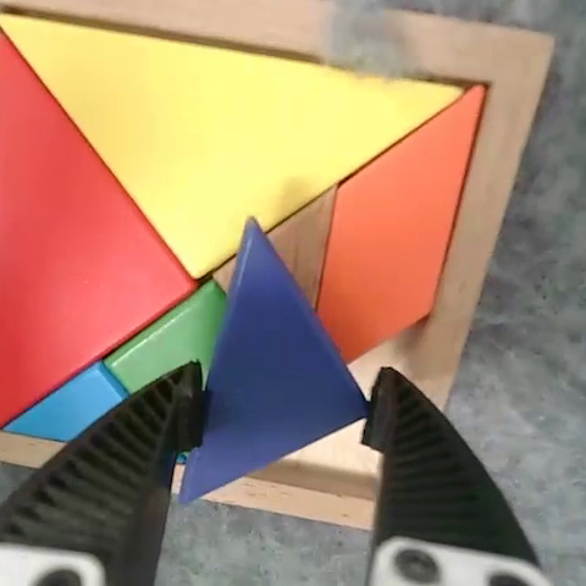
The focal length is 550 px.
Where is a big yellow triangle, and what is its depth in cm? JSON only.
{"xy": [206, 147], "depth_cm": 11.6}
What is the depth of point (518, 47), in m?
0.105
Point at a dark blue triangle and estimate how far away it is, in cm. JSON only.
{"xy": [266, 354], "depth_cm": 11.0}
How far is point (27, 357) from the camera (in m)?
0.135
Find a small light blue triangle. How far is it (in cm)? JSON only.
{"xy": [65, 409], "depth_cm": 13.8}
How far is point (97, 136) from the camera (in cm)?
11.7
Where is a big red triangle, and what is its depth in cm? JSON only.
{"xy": [65, 270], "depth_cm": 12.7}
